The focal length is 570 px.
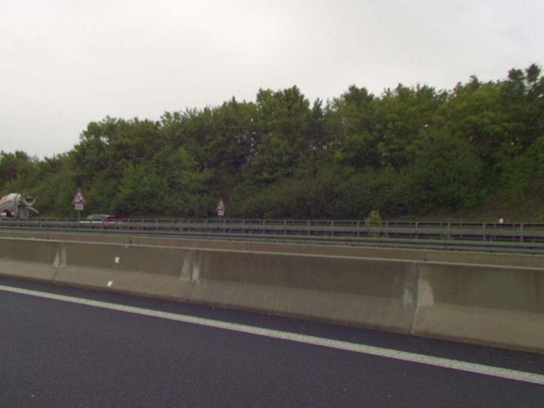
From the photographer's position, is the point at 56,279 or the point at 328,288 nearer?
the point at 328,288

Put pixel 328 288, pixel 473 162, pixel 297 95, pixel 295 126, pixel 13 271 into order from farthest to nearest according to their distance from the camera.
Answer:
pixel 297 95 → pixel 295 126 → pixel 473 162 → pixel 13 271 → pixel 328 288

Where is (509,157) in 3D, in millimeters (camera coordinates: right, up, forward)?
(17203, 3340, 44446)

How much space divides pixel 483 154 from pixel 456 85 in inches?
385

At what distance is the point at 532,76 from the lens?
4507 centimetres

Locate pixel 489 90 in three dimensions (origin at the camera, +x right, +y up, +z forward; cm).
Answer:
(1745, 900, 4896)

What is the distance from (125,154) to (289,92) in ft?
67.7

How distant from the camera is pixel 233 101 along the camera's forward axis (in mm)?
62408

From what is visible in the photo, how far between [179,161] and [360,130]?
20224 mm

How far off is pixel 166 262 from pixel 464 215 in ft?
124

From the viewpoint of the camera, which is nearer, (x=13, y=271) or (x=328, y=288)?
(x=328, y=288)

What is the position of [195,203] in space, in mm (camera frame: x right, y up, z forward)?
(-7643, 106, 55775)

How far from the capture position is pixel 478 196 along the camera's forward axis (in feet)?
144

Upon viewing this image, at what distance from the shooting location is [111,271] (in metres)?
9.76

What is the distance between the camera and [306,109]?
54230 mm

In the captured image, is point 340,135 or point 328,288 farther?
point 340,135

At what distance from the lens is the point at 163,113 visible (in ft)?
223

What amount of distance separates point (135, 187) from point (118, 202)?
4.07 metres

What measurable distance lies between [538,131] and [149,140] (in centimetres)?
3946

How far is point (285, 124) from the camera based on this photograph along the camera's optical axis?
55.2 m

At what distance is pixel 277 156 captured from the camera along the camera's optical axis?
5396cm

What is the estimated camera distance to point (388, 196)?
45318 mm

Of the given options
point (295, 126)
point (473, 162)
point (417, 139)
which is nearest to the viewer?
point (473, 162)
